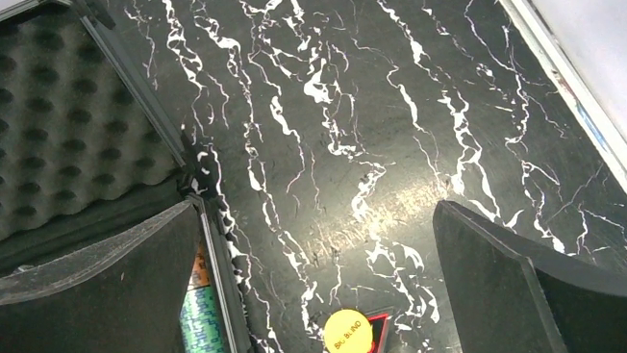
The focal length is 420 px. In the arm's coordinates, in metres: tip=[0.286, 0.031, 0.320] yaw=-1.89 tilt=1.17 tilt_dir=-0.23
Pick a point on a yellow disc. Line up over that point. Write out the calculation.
Yellow disc: at (347, 329)
Spot straight below the gripper: (377, 253)
Offset right in the picture ~ -0.032 m
Offset up in the picture ~ -0.073 m
Picture right, in the arm's axes = (cos(yaw), sin(yaw)) = (cos(-1.89), sin(-1.89)) = (-0.314, -0.949)
Picture up, in the arm's axes = (-sin(yaw), cos(yaw)) = (0.949, -0.314)
Move = offset right * picture right + offset up * picture up = -0.032 * (-0.314, -0.949) + (-0.073) * (0.949, -0.314) = (-0.059, 0.053) m
Goal = tip + move = (0.286, 0.031) + (-0.059, 0.053) = (0.227, 0.084) m
Distance to move = sqrt((-0.059)**2 + 0.053**2) = 0.079 m
Lined up before moving (within 0.02 m)? 0.079 >= 0.02, so no
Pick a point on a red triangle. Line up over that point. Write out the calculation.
Red triangle: at (379, 319)
Spot straight below the gripper: (377, 253)
Offset right in the picture ~ -0.001 m
Offset up in the picture ~ -0.065 m
Picture right, in the arm's axes = (cos(yaw), sin(yaw)) = (cos(-1.89), sin(-1.89)) = (-0.314, -0.949)
Picture up, in the arm's axes = (-sin(yaw), cos(yaw)) = (0.949, -0.314)
Move = offset right * picture right + offset up * picture up = -0.001 * (-0.314, -0.949) + (-0.065) * (0.949, -0.314) = (-0.061, 0.021) m
Goal = tip + move = (0.286, 0.031) + (-0.061, 0.021) = (0.225, 0.052) m
Distance to move = sqrt((-0.061)**2 + 0.021**2) = 0.065 m
Lined up before moving (within 0.02 m)? 0.065 >= 0.02, so no
